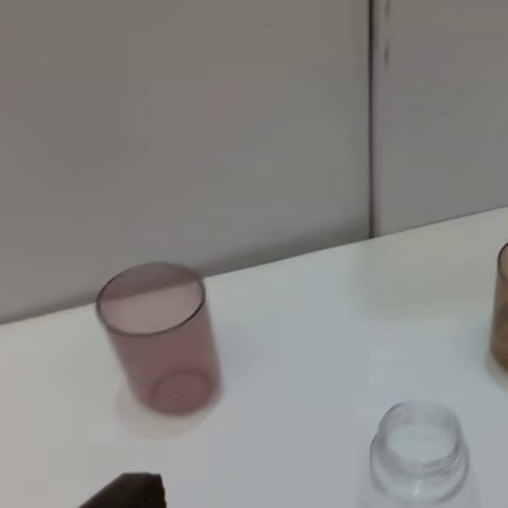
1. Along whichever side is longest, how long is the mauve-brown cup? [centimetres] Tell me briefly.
Somewhere around 10.3 cm.
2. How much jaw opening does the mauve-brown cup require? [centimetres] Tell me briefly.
About 6.1 cm.
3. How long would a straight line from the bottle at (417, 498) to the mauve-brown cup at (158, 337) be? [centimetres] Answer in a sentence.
It's about 18.7 cm.
